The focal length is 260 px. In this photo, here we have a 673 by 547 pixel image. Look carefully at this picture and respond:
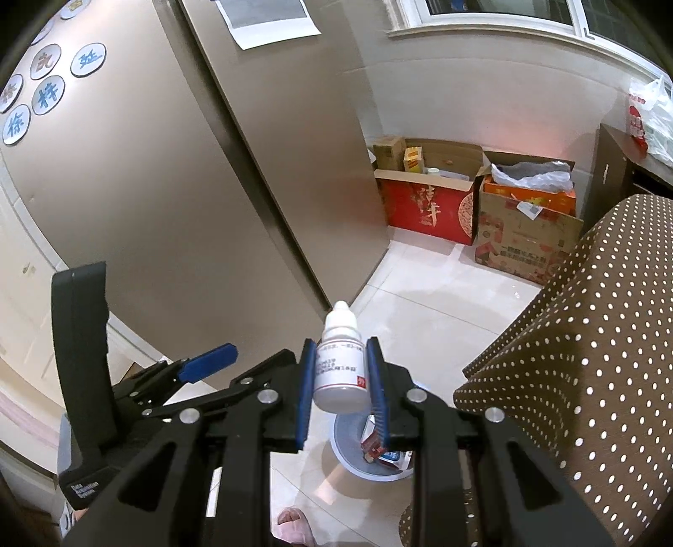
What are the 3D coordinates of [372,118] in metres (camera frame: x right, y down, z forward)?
(0.169, -0.795, 1.080)

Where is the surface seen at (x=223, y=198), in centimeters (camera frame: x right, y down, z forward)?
(-24.6, -17.7, 49.7)

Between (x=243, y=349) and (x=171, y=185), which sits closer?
(x=171, y=185)

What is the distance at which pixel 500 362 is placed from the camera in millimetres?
182

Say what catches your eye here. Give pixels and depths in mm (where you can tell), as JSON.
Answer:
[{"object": "pink slipper", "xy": [294, 525]}, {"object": "small white dropper bottle", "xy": [340, 366], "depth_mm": 99}, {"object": "bin", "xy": [348, 438], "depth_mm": 568}]

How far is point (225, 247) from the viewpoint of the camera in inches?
21.34

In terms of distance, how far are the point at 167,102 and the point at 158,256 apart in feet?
1.010

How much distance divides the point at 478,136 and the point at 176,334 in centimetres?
124.4

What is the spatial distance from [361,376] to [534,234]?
911 mm

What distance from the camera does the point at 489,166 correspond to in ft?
2.473

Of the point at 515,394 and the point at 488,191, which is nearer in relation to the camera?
the point at 515,394

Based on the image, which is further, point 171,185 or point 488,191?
point 488,191

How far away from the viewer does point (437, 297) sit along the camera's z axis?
0.933 meters

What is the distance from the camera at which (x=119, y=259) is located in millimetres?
356

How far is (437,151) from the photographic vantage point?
0.996m

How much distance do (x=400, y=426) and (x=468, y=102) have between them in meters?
1.130

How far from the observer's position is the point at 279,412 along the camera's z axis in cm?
7.3

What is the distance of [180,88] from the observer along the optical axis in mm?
321
